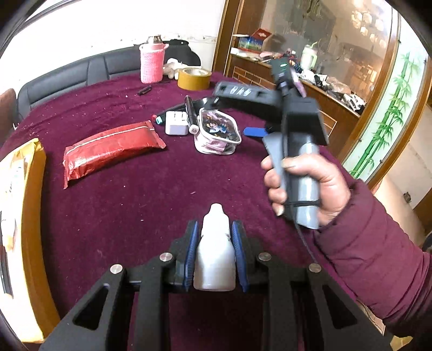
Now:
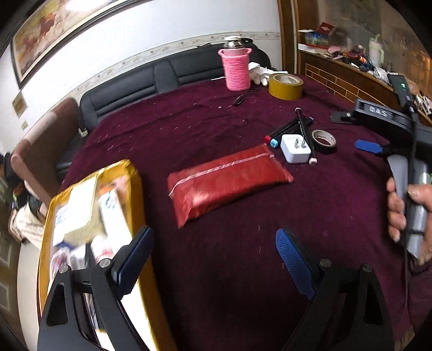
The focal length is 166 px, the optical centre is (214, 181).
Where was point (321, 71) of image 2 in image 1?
[248, 73]
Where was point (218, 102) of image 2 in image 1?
[127, 92]
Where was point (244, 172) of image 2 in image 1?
[119, 141]
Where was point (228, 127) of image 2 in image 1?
[125, 111]
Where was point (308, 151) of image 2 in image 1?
[186, 124]
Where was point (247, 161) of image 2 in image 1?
[126, 132]
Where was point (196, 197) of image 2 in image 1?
[76, 161]
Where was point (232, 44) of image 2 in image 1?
[152, 39]
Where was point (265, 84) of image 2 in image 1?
[176, 77]
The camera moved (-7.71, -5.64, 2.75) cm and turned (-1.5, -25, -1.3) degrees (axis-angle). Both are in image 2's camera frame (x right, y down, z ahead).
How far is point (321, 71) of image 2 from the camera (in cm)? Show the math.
Same point in image 1: (248, 73)
Lens distortion: too large to triangulate
Estimated depth ≈ 81.3 cm
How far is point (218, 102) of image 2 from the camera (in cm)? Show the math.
Same point in image 1: (127, 92)
Lens distortion: too large to triangulate
Estimated depth ≈ 42.3 cm
